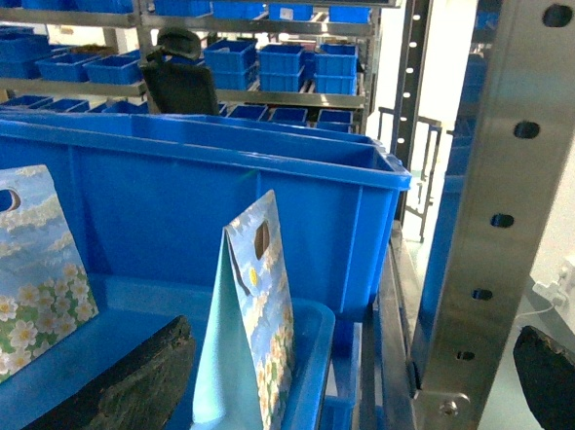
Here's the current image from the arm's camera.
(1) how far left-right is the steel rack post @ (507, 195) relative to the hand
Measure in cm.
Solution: 9.0 right
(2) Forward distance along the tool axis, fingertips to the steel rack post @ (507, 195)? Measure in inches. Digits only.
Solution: 4.7
